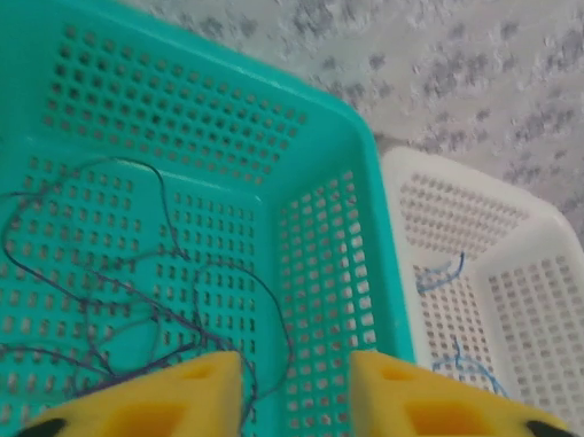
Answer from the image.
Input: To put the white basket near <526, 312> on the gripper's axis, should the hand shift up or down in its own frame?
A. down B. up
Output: A.
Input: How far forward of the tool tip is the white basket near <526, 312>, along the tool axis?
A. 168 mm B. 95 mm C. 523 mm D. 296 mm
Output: D.
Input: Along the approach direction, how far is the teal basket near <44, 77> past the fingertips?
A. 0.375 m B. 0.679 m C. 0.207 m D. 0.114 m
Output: C.
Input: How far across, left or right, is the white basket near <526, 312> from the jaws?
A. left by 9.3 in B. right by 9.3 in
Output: B.
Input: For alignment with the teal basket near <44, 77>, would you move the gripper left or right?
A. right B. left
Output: B.
